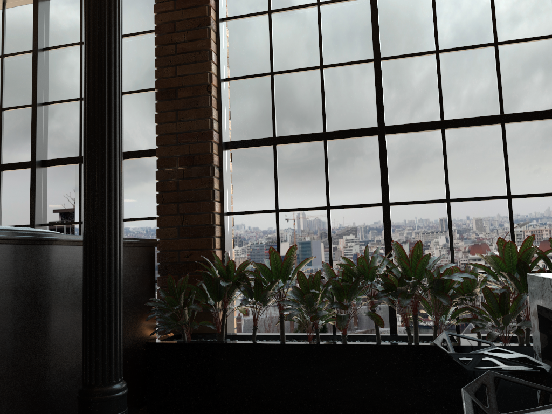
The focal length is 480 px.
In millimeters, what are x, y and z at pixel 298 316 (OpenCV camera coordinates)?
(164, 801, 3508)

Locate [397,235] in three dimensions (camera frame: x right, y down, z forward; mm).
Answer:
(857, 200, 3385)

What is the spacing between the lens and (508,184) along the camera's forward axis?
10.6ft

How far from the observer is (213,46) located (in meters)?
3.70

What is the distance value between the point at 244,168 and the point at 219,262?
0.87 meters

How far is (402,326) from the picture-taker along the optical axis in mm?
3319

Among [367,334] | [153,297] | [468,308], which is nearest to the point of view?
[468,308]

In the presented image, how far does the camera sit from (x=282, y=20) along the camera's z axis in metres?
3.75

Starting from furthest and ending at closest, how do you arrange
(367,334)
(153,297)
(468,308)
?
1. (153,297)
2. (367,334)
3. (468,308)

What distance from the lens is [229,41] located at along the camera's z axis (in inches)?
151

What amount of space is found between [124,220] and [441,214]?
2.47 meters

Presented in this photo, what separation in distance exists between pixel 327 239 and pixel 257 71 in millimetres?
1424

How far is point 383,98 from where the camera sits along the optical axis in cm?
341

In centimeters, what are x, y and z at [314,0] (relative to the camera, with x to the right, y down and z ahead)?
(30, -160, 370)

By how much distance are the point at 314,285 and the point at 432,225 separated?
0.98 m

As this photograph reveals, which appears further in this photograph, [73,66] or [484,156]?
[73,66]

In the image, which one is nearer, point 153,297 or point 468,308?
point 468,308

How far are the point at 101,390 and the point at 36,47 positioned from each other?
320cm

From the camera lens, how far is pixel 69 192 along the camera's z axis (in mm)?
4093

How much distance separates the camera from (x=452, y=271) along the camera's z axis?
2773 mm

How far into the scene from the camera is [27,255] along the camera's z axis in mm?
2335

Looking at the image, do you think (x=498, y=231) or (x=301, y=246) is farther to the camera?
(x=301, y=246)

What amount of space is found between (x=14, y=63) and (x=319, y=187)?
3.06m
